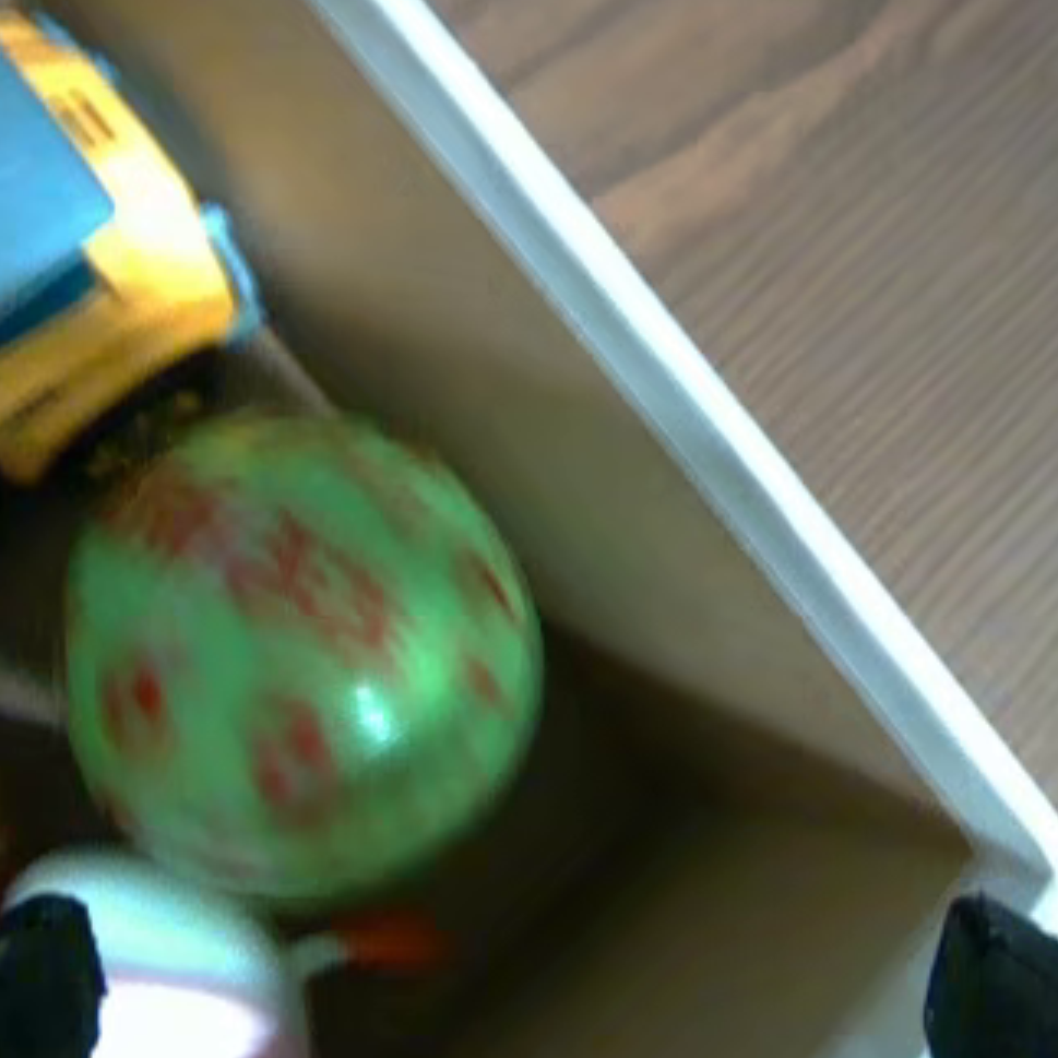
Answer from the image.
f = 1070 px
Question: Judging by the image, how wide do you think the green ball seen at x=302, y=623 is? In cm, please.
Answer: 5.9 centimetres

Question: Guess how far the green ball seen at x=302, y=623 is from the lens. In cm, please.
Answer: 12.3 centimetres

